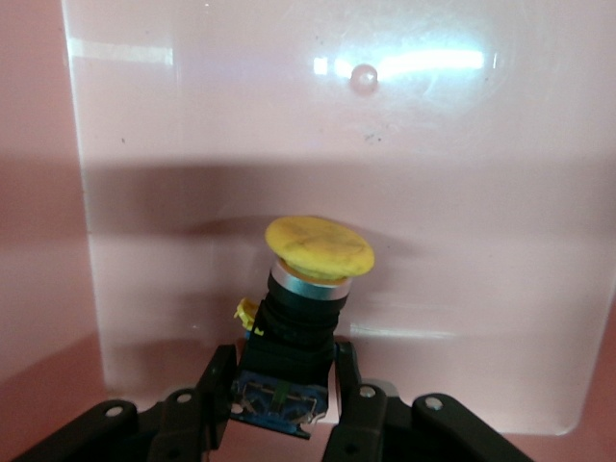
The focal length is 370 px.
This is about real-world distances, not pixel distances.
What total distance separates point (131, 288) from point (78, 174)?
2.01 inches

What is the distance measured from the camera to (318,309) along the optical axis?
0.412 feet

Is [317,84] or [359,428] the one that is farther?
[317,84]

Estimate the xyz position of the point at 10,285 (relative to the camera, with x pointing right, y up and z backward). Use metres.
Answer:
(-0.100, -0.018, -0.122)

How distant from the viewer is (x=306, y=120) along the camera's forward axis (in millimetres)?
139

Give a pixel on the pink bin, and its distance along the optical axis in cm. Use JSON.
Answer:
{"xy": [540, 290], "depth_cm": 15.2}

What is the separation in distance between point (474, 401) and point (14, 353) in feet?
0.602

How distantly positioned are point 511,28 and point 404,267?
0.094 metres

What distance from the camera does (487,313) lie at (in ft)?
0.511

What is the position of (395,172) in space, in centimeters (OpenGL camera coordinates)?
(3.3, 2.3, -14.3)

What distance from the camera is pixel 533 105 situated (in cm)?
13.5

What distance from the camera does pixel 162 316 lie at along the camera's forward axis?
0.162m

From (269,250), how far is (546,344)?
0.408ft

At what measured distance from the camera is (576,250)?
147mm

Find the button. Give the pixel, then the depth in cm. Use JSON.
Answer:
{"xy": [303, 317], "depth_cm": 12.7}

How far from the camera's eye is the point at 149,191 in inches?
5.83

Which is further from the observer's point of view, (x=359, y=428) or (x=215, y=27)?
(x=215, y=27)

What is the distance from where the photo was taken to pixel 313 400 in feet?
0.424

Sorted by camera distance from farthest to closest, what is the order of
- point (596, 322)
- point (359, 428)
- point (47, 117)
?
point (596, 322) → point (47, 117) → point (359, 428)
